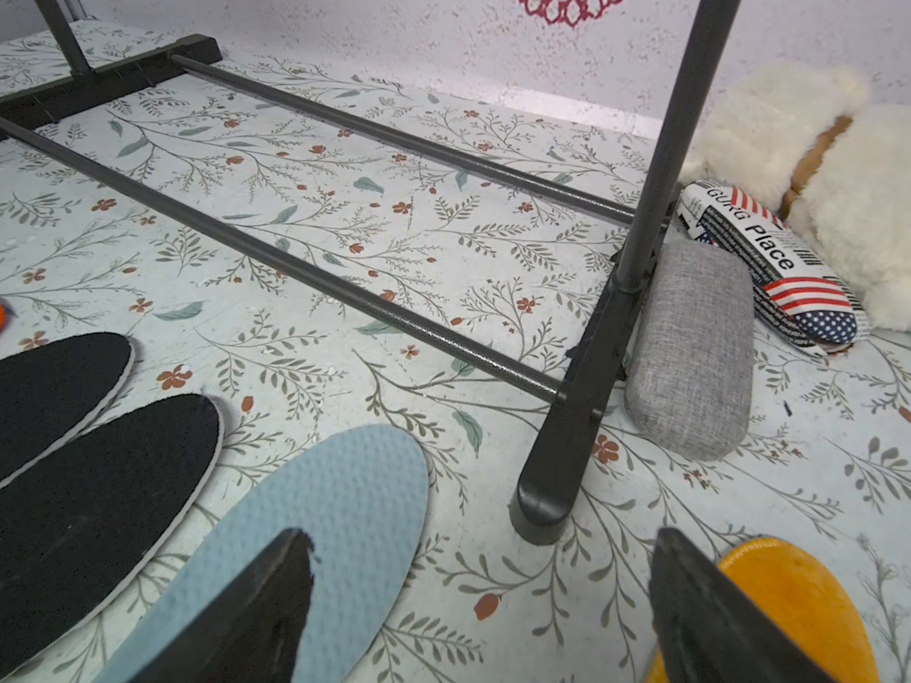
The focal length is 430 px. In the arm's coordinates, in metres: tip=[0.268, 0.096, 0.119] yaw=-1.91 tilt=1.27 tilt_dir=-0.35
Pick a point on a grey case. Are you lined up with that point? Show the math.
Grey case: pixel (689, 374)
Spot straight below the gripper: (468, 661)
Offset right in the picture ≈ 0.112 m
Offset up in the picture ≈ 0.109 m
Picture right, in the arm's axes = (cos(yaw), sin(yaw)) = (cos(-1.91), sin(-1.91)) = (-0.333, -0.943)
Picture up, in the arm's axes = (-sin(yaw), cos(yaw)) = (0.943, -0.333)
Move = offset right · picture right + offset up · picture up = 0.112 · (-0.333, -0.943) + 0.109 · (0.943, -0.333) = (0.065, -0.142) m
Target = tip + move = (0.268, 0.096) + (0.065, -0.142) = (0.333, -0.046) m
Length of the move = √(0.065² + (-0.142)²) = 0.156 m
Lined up (within 0.02 m)? 0.156 ≥ 0.02, so no
